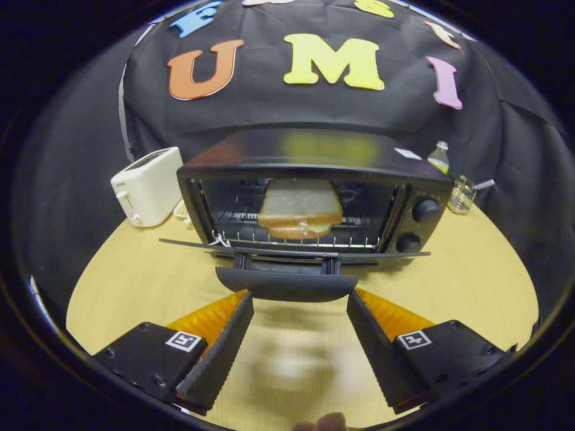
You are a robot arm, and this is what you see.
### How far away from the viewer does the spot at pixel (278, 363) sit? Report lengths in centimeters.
15.7 centimeters

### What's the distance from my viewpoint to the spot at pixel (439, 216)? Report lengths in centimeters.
18.3 centimeters

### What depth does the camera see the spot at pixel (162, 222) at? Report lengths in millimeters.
405 millimeters

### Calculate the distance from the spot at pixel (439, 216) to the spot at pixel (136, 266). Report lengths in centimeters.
50.3 centimeters

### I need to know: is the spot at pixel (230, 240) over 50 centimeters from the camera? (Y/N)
N

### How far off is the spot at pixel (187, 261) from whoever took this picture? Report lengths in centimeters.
30.2 centimeters

